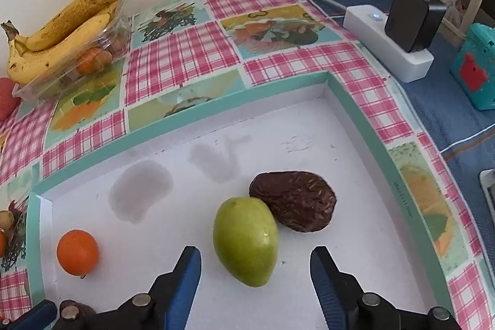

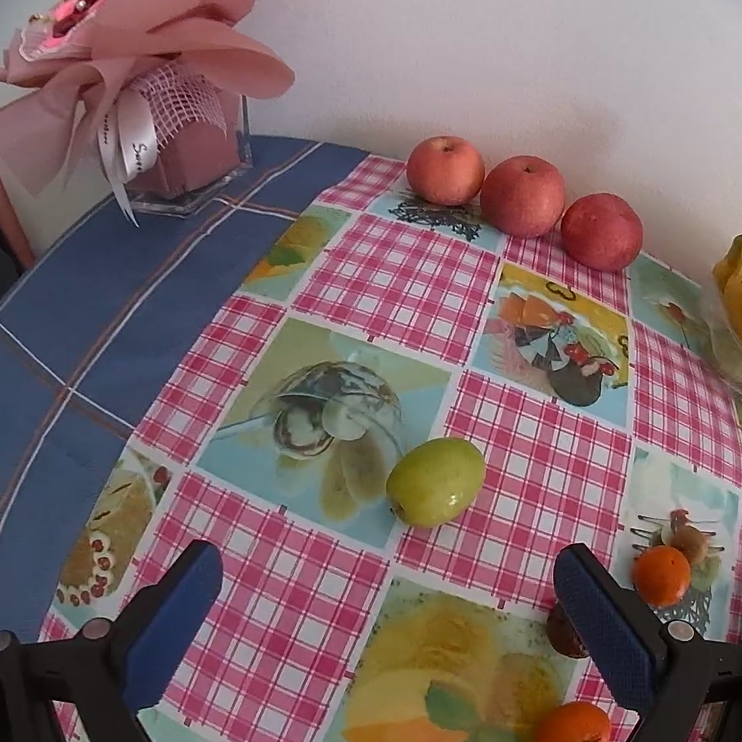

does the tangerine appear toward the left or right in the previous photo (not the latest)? Left
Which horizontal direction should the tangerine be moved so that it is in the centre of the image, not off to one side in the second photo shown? Left
